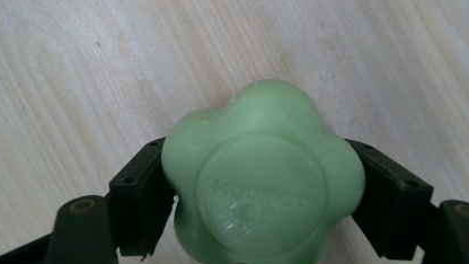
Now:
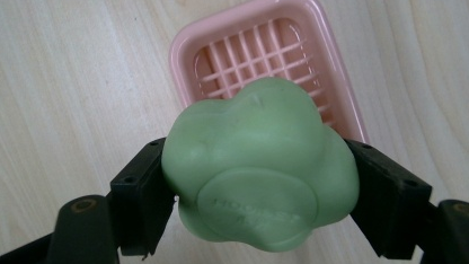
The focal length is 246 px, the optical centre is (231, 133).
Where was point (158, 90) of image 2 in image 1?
out of view
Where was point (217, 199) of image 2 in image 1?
moved
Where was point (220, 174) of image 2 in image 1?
moved
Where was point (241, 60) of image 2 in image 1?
out of view
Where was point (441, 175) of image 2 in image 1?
out of view
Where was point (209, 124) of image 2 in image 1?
moved
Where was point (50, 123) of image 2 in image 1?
out of view
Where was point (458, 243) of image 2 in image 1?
on the gripper
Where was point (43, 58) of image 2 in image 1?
out of view
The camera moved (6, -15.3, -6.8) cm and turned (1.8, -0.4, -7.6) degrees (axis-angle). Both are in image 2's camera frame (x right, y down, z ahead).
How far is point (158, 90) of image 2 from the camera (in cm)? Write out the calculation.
Same point in image 1: out of view, so can't triangulate
Depth by eye: about 16.3 cm
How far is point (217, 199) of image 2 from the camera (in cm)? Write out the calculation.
Same point in image 1: it moved, so can't triangulate
Depth by eye: about 6.9 cm
